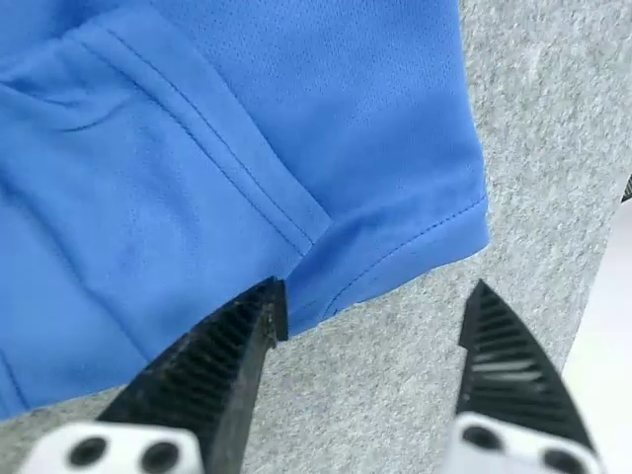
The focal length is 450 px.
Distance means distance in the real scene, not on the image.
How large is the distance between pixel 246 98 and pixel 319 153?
3.6 cm

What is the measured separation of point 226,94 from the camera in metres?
0.15

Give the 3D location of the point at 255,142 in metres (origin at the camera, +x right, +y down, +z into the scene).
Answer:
(-0.019, -0.031, 0.158)

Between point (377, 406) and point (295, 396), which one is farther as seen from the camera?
point (377, 406)

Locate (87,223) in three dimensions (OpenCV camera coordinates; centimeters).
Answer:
(-7.2, -0.2, 14.6)

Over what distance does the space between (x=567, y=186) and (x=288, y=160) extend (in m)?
0.18

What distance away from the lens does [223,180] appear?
160 millimetres

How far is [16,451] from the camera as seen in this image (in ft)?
0.57

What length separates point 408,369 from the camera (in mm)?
272

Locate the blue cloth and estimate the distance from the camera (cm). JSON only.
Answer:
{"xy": [197, 148], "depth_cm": 15.2}

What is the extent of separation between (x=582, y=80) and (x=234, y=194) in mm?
185

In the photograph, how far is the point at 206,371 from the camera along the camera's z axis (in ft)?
0.31

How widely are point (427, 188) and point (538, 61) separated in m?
0.08

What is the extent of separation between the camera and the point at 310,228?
18.4 cm

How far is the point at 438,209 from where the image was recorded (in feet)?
0.65

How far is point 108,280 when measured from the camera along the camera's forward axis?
0.508 ft

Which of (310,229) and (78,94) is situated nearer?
(78,94)

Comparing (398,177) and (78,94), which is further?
(398,177)
